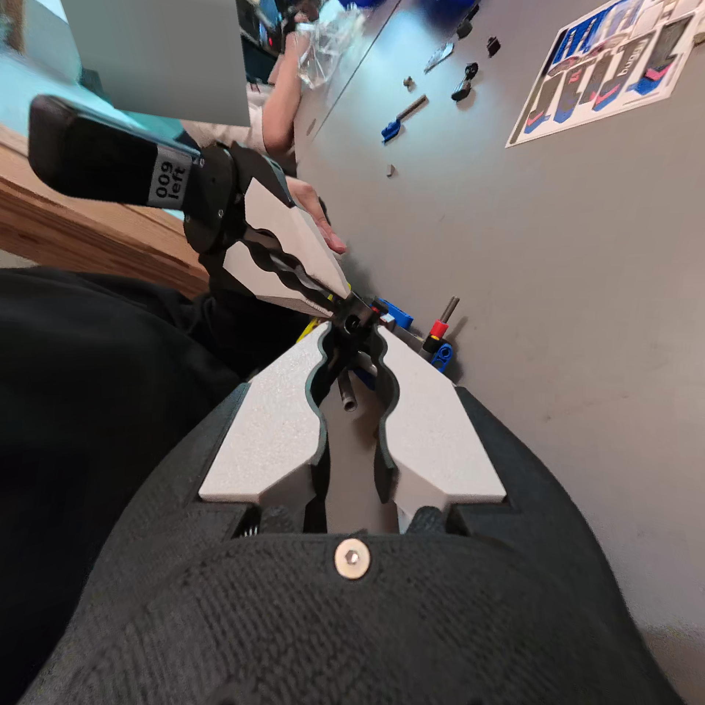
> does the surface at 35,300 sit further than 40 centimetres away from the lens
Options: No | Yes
No
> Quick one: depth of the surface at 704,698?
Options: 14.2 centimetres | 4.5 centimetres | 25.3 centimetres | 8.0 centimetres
8.0 centimetres
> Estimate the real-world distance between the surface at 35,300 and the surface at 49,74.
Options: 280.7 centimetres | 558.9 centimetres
558.9 centimetres
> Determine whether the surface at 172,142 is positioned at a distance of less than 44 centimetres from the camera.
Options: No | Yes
Yes
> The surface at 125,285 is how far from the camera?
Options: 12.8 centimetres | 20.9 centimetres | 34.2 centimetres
34.2 centimetres
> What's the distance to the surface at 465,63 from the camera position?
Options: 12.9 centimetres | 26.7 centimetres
26.7 centimetres
